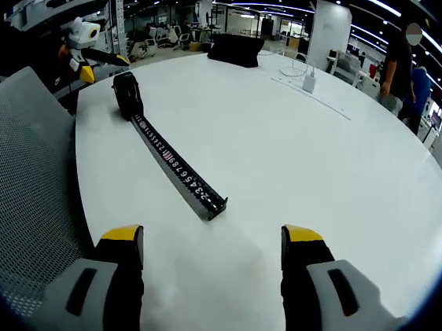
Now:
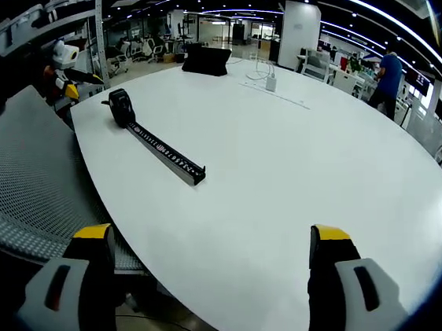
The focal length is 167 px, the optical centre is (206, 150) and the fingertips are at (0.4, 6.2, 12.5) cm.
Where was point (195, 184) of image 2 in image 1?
[210, 219]
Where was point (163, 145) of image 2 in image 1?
[171, 153]
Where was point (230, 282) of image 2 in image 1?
out of view
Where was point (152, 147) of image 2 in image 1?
[157, 153]
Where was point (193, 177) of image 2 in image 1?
[207, 208]
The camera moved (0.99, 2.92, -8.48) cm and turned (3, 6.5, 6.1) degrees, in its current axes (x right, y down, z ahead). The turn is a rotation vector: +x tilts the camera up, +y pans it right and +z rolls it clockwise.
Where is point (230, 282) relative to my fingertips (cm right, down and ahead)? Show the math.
Match in image 1: out of view, so can't triangulate
Depth ≈ 13.9 cm
Right of the camera ≈ 2.5 cm
Down from the camera ≈ 14.5 cm
From the fingertips = (right, down, depth) - fingertips = (2.5, 14.5, 13.9) - (0.4, 6.2, 12.5) = (2.1, 8.3, 1.4) cm
Between the fingers? no
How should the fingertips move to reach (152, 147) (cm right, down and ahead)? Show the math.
Match in image 1: (157, 153)
Lens distortion: small
With the camera's turn undone = (157, 153) rotated by (-3, -6.5, -6.1) degrees = (137, 169)
Shift in y = 169 - 147 = 22 px
Pixels from centre = 169 - 150 = 19 px
Depth = (focal length * move down - pixels from centre * move ahead) / shift = (167 * 2.92 - 19 * (-8.48)) / 22 = (487.64 - (-161.12)) / 22 = 648.76 / 22 = 29.5 cm
Right of the camera ≈ -10.0 cm
Down from the camera ≈ -0.5 cm
From the fingertips = (right, down, depth) - fingertips = (-10.0, -0.5, 29.5) - (0.4, 6.2, 12.5) = (-10.4, -6.7, 17.0) cm
Between the fingers? no
